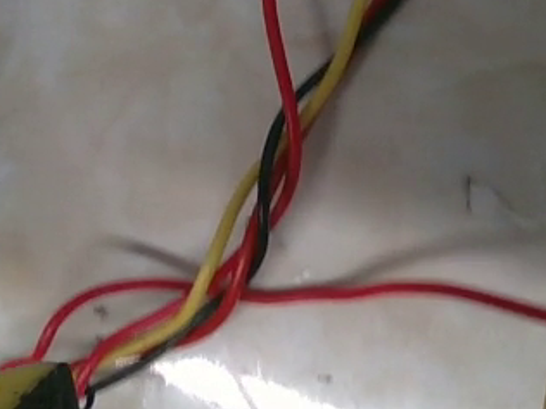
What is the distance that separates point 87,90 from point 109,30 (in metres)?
0.02

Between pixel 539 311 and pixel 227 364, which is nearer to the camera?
pixel 539 311

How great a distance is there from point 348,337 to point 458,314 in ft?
0.08

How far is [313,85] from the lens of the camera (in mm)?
151

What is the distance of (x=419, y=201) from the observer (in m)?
0.15

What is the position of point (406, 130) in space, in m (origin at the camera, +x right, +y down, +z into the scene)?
(0.029, -0.016, 0.146)

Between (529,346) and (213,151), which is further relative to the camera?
(213,151)

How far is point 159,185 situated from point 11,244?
0.05 meters

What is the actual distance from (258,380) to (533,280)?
0.07m

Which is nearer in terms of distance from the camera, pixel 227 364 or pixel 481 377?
pixel 481 377

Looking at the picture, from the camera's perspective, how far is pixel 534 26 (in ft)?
0.44

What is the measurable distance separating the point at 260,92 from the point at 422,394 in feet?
0.25

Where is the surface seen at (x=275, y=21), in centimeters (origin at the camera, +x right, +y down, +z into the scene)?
(0.1, -4.2, 15.2)

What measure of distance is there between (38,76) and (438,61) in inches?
4.14

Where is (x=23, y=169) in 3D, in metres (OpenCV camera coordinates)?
(-0.067, -0.010, 0.186)

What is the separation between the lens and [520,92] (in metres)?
0.14

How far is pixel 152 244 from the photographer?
0.17 m

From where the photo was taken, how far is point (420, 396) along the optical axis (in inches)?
5.98

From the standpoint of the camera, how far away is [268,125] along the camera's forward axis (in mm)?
158

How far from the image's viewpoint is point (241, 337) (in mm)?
167

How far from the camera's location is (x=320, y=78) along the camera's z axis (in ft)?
0.49
